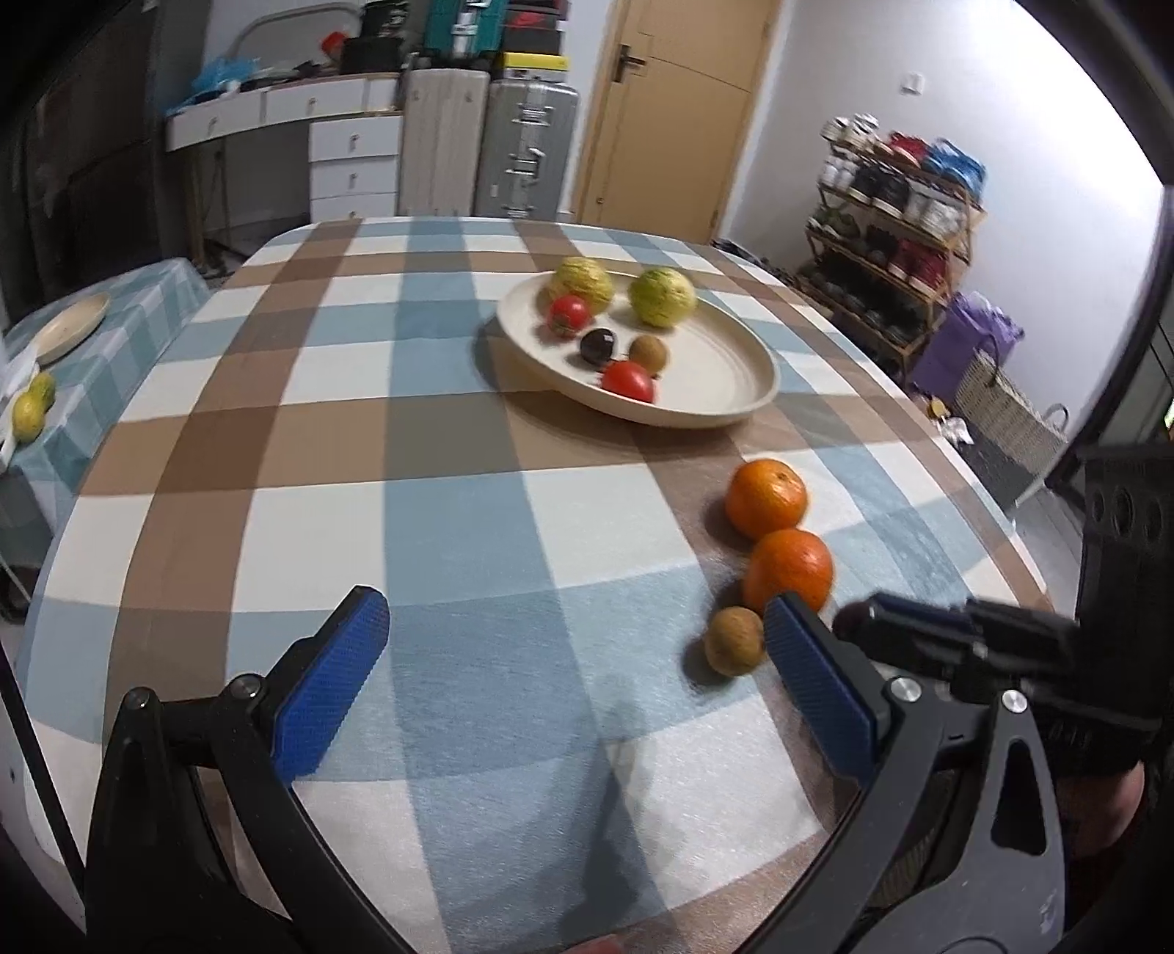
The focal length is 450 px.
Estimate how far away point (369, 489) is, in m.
0.190
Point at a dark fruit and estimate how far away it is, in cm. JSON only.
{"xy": [596, 346], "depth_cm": 28.0}
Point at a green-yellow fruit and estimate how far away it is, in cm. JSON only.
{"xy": [662, 296], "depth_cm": 32.4}
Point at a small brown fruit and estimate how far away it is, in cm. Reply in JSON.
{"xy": [735, 647], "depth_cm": 14.3}
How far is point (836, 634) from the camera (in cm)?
14.4
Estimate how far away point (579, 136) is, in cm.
185.4
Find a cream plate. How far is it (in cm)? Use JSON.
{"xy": [719, 376], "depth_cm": 31.7}
